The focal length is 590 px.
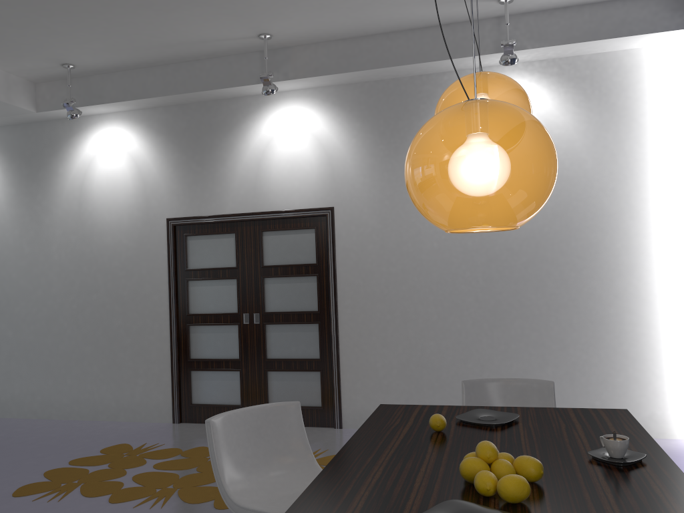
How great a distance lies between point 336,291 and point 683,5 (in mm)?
3621

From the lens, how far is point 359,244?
547 centimetres

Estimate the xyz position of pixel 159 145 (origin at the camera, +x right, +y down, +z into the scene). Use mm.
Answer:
(-1853, -1132, 6031)

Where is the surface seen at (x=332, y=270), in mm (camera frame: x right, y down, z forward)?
(-84, 134, 5525)

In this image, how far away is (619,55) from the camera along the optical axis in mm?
4925

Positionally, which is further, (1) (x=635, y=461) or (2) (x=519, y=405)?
(2) (x=519, y=405)

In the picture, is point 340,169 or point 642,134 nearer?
point 642,134

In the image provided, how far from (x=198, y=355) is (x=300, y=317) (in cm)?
116

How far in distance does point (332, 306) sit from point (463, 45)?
2.55 m

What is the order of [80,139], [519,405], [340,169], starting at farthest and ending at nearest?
[80,139] > [340,169] > [519,405]

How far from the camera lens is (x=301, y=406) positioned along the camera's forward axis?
18.4 ft

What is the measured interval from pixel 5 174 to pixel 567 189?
5820mm

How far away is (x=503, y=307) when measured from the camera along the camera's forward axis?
513 centimetres

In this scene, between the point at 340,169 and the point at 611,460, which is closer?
the point at 611,460

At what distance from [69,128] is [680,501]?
6401 mm

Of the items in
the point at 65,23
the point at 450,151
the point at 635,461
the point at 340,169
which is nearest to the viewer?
the point at 450,151

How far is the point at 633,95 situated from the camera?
4892mm

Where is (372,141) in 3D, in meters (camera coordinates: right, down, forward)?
(0.28, -1.06, 5.46)

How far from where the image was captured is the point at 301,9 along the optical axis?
4614mm

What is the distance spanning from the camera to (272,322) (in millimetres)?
5703

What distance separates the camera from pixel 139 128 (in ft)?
20.0

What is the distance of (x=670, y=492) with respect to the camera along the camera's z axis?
1672 millimetres

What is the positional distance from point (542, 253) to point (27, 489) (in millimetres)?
4346
